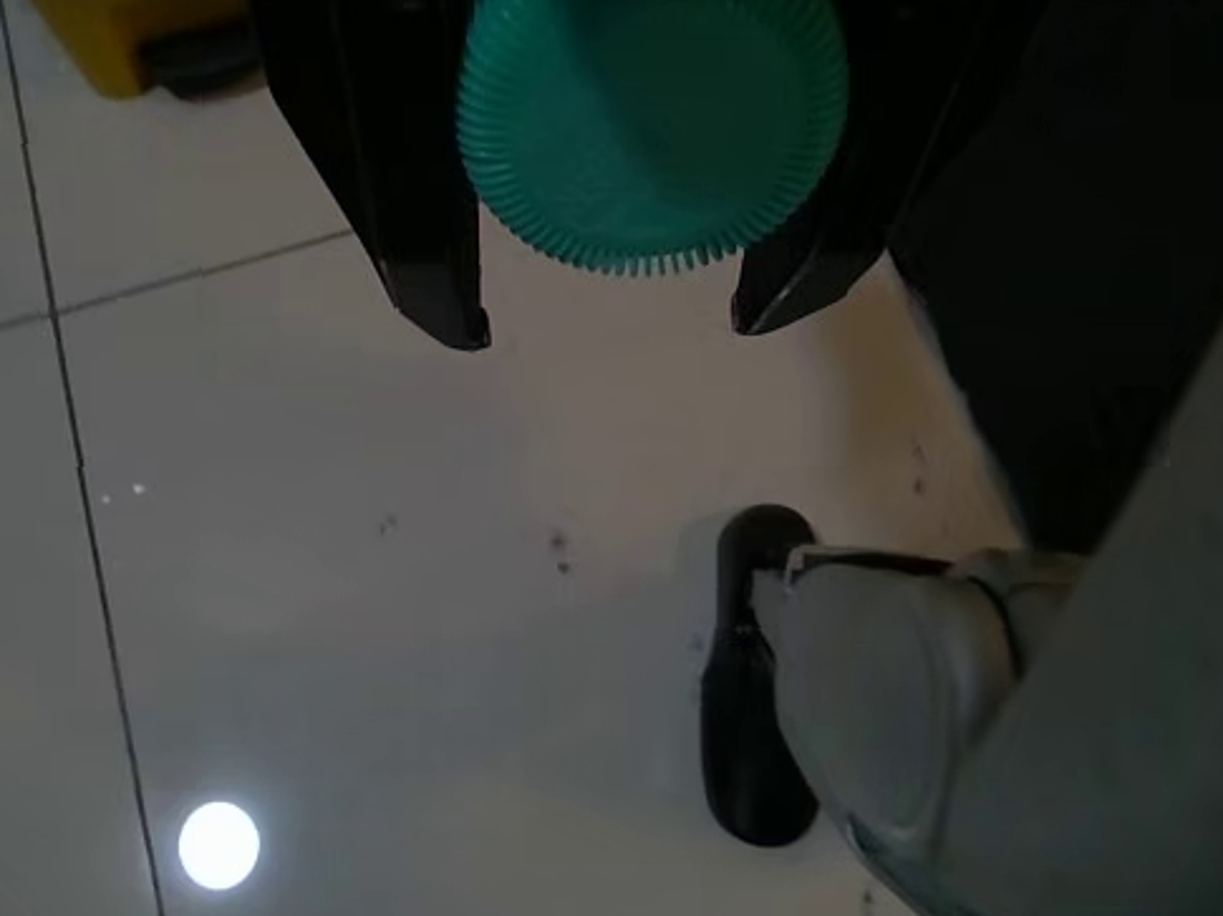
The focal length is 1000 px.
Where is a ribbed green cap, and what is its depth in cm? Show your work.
Pixel: (651, 61)
Edges: (462, 49), (846, 49)
Size in pixels = 846 - 462 = 384 px
Real size ≈ 2.6 cm
Depth = focal length × real size / size in pixels = 1000 × 2.6 / 384 = 6.8 cm
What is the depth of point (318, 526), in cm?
62.7
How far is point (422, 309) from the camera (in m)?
0.10
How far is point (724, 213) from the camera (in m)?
0.07
